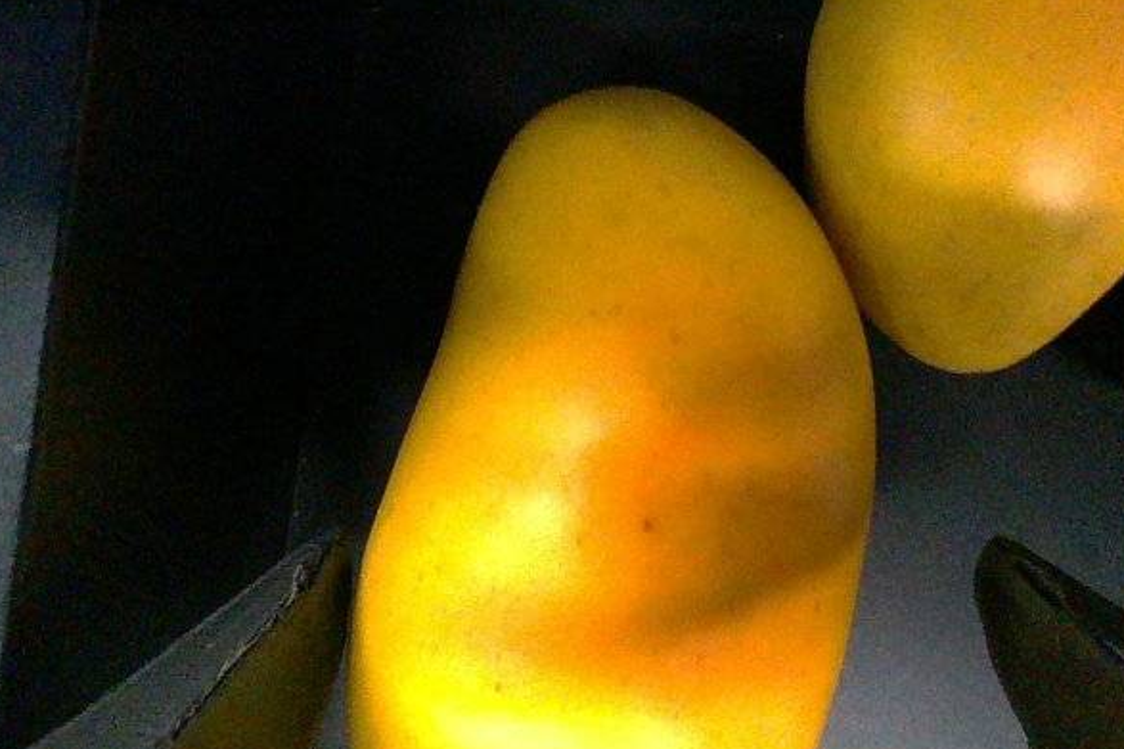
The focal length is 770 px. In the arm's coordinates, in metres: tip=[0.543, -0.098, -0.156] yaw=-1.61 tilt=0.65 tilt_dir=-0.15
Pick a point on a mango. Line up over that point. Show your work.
Mango: at (611, 418)
Where the gripper would land: (659, 559)
Error right in the picture ≈ -0.009 m
Error up in the picture ≈ 0.017 m
Picture right, in the arm's axes = (cos(yaw), sin(yaw)) = (cos(-1.61), sin(-1.61)) = (-0.039, -0.999)
Picture up, in the arm's axes = (-sin(yaw), cos(yaw)) = (0.999, -0.039)
Move = error right × picture right + error up × picture up = -0.009 × (-0.039, -0.999) + 0.017 × (0.999, -0.039) = (0.017, 0.008) m
New position = tip + move = (0.543, -0.098) + (0.017, 0.008) = (0.560, -0.090) m
Length of the move = √(0.017² + 0.008²) = 0.019 m
Lined up before moving (within 0.02 m)? 0.019 < 0.02, so yes
